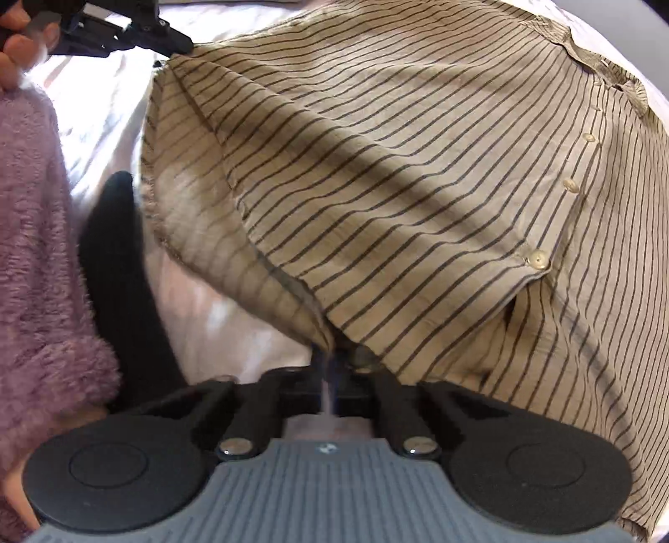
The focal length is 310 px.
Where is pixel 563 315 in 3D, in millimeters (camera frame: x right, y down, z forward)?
(149, 22, 157)

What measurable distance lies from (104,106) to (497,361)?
1.343 ft

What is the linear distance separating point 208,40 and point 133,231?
10.26 inches

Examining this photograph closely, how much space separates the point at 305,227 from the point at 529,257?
0.140 meters

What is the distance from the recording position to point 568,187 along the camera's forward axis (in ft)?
0.636

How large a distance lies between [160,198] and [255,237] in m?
0.078

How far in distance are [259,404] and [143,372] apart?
0.385 ft

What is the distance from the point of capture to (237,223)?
0.582 ft

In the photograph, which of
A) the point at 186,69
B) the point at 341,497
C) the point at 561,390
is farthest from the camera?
the point at 186,69

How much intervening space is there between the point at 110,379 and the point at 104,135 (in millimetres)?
227

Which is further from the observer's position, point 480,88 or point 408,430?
point 480,88

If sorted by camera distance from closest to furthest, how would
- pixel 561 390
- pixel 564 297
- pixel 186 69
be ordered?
pixel 561 390 < pixel 564 297 < pixel 186 69

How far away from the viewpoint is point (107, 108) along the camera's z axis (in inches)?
8.90

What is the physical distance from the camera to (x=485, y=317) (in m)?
0.144

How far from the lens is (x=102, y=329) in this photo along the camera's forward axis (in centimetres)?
15.4

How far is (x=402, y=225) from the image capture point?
6.59 inches

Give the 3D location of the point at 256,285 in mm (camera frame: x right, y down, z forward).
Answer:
(-38, 2, 163)

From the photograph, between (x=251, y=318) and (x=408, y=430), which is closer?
(x=408, y=430)

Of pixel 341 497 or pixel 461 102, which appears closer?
pixel 341 497

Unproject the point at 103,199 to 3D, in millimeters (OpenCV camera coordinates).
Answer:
(-171, -62, 186)

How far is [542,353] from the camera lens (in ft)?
0.481

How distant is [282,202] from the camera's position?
177mm

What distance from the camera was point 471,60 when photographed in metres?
0.247
